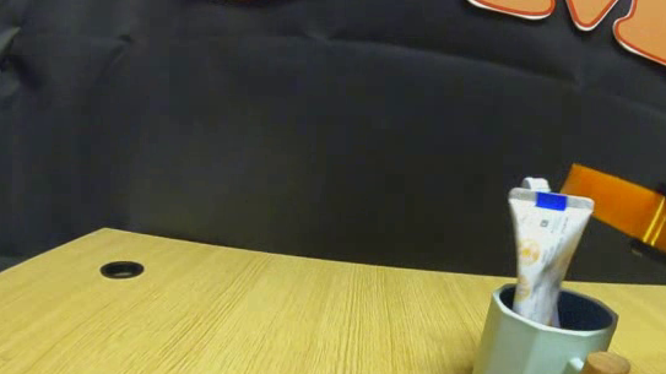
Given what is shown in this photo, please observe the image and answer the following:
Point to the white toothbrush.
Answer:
(534, 184)

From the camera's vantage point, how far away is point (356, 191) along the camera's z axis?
1.727 ft

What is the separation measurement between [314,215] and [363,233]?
0.243 ft

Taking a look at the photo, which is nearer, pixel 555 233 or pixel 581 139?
pixel 555 233

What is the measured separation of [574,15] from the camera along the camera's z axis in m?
0.411

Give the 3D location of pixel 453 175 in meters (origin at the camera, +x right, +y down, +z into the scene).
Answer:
(0.157, -0.018, 0.500)

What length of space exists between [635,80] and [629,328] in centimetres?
39.8

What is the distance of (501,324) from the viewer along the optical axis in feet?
0.628

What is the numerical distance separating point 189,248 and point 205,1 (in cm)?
40.7

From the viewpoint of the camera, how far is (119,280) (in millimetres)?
424

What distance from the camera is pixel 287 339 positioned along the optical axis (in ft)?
1.106

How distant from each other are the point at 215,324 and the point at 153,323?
6.5cm

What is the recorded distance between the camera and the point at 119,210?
0.599m

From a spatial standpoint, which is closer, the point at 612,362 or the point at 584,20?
the point at 612,362

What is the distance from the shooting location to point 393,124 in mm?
496

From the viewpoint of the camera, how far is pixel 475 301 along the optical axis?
441mm

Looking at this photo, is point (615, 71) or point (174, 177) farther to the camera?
point (174, 177)

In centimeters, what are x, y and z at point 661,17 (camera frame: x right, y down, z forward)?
(44.8, -31.6, 37.8)
